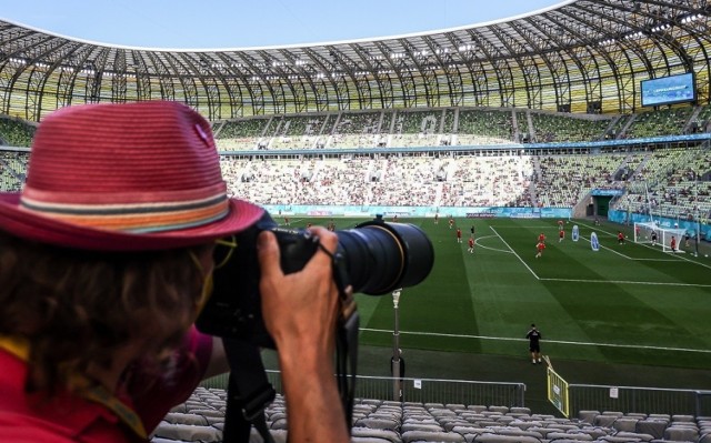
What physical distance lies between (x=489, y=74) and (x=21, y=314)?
227ft

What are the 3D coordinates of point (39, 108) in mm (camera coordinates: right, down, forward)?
(-43572, -15622, 70125)

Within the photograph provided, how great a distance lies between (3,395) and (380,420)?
5891 millimetres

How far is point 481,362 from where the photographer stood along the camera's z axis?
1319cm

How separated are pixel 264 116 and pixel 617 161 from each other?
49.1m

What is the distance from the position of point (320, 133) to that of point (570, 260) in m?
50.7

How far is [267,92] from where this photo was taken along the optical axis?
74.9 meters

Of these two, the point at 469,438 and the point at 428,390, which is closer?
the point at 469,438

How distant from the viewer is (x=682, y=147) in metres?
52.2

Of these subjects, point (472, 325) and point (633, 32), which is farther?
point (633, 32)

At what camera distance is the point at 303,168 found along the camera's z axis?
222 ft

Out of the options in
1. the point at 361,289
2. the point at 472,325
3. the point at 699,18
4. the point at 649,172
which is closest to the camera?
the point at 361,289

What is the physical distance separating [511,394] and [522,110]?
63163 mm

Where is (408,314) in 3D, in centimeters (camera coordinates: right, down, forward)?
(181, 320, 1742)

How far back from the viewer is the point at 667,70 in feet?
183

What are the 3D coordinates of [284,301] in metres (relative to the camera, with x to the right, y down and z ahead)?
(-0.19, 0.21, 1.35)

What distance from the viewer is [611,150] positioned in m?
58.3

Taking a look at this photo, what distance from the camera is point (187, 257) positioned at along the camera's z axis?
121 centimetres

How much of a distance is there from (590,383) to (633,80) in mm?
58320

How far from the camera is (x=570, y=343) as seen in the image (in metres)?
14.5

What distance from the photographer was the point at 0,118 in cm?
6800

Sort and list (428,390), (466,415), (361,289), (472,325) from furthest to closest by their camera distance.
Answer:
(472,325) > (428,390) > (466,415) > (361,289)

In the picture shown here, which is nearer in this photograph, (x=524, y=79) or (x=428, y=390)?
(x=428, y=390)
